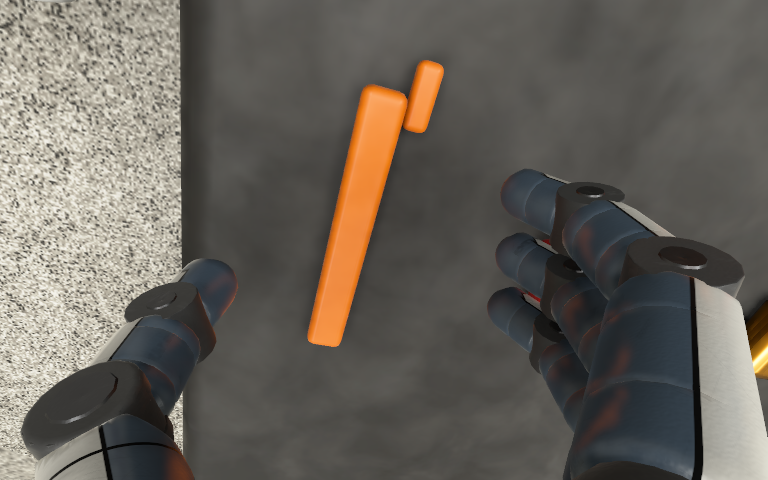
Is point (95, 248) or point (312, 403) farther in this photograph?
point (95, 248)

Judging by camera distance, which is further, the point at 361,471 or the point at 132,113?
the point at 132,113

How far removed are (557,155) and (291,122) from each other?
0.113 metres

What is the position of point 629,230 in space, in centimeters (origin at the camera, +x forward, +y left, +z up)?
(8.1, -5.2, 0.2)

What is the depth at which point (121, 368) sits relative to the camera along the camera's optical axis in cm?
8.6

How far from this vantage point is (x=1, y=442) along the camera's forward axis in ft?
4.630

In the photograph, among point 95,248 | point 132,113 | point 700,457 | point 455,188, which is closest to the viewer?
point 700,457

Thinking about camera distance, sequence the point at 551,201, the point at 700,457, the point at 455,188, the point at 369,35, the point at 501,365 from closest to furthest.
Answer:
the point at 700,457 < the point at 551,201 < the point at 369,35 < the point at 455,188 < the point at 501,365

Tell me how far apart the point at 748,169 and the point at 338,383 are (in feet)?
0.752

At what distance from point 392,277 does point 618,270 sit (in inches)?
4.79

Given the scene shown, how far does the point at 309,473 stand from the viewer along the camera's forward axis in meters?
0.267

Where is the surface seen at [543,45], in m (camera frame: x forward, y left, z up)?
(0.143, -0.060, 0.073)

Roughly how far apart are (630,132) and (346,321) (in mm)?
154

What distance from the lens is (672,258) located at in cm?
6.9

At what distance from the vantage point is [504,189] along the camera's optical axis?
0.393 feet

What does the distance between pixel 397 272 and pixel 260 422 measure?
0.454 feet

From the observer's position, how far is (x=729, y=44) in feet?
0.477

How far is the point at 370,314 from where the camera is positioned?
0.201m

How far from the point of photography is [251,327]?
202mm

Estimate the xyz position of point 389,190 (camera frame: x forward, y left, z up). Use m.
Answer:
(0.168, -0.002, 0.022)

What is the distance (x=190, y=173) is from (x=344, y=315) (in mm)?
95

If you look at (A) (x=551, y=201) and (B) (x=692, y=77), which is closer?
(A) (x=551, y=201)

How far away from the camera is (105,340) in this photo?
120.0 centimetres
